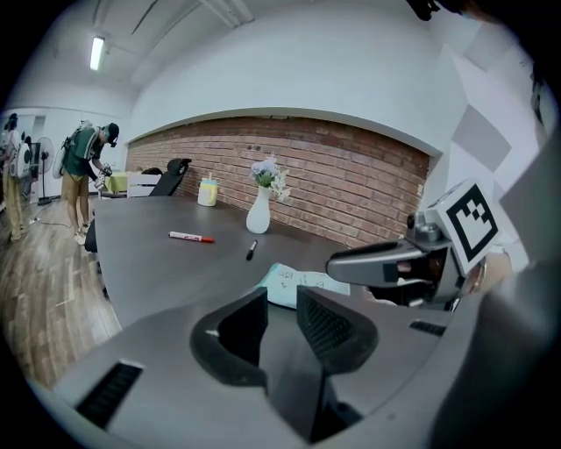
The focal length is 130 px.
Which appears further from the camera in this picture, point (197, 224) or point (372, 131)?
point (372, 131)

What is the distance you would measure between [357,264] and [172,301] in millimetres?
285

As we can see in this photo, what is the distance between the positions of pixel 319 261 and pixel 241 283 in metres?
0.302

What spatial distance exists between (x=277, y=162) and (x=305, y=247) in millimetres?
568

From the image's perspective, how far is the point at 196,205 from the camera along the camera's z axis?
28.79 inches

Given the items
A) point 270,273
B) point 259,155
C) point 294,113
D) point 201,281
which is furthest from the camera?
point 259,155

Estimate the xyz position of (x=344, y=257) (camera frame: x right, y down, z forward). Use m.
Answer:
(0.073, 0.038, 0.143)

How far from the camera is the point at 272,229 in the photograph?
68.5cm

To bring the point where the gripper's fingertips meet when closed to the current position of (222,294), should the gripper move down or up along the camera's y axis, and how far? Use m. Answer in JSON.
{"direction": "down", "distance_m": 0.083}

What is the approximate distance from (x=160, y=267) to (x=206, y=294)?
132 millimetres

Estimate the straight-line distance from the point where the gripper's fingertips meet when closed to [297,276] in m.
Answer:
0.180

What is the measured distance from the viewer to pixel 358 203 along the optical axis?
684mm

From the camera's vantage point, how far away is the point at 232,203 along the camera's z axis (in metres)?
0.964

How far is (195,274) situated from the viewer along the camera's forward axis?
0.827 ft

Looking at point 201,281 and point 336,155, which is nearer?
point 201,281

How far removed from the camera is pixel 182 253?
0.297 m

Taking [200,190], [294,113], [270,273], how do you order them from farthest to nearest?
[200,190] > [294,113] > [270,273]

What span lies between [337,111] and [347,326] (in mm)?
811

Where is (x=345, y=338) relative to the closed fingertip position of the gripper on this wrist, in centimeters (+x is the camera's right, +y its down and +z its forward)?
(2.1, -0.2, -6.5)

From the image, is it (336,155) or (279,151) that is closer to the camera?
(336,155)

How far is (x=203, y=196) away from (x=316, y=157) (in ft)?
2.379

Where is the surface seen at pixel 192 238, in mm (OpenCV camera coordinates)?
(-280, 45, 368)

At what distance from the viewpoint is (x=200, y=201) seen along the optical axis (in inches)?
29.94

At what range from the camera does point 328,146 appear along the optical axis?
686 mm

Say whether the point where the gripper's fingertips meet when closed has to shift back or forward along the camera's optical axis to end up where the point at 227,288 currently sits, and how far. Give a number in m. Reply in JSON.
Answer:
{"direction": "forward", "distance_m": 0.138}

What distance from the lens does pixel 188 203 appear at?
2.452 ft

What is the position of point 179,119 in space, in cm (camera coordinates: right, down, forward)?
(-100.6, -103.2, 89.5)
